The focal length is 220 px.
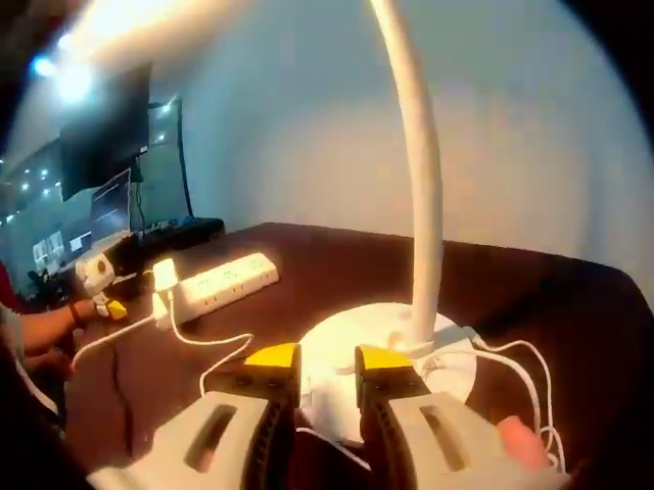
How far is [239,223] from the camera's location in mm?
1154

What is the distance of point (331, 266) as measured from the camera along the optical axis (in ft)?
1.193

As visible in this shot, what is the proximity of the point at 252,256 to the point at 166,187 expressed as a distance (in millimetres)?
2503

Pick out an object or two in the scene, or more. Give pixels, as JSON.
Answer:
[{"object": "dark monitor", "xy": [107, 138]}]

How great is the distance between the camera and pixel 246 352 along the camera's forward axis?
0.183 m

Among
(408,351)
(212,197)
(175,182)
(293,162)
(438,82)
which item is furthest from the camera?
(175,182)

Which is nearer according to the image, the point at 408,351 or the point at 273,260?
the point at 408,351

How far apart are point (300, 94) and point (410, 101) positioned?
0.615m

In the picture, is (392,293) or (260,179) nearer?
(392,293)

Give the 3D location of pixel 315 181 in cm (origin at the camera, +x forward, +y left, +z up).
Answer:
(62.6, 4.1, 19.8)

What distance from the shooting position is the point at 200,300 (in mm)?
246

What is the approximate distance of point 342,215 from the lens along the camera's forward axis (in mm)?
595

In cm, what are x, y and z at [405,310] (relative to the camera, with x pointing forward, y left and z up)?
(19.5, -7.4, -6.3)

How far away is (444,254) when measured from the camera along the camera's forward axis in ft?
1.106

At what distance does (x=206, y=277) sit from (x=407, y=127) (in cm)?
31.7

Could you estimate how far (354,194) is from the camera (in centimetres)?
54.2

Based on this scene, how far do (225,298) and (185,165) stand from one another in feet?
8.253

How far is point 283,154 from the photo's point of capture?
690 millimetres
